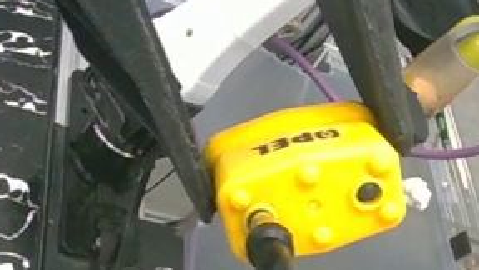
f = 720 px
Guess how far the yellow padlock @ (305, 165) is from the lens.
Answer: 0.169 meters
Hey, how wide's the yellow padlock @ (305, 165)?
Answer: 0.044 meters
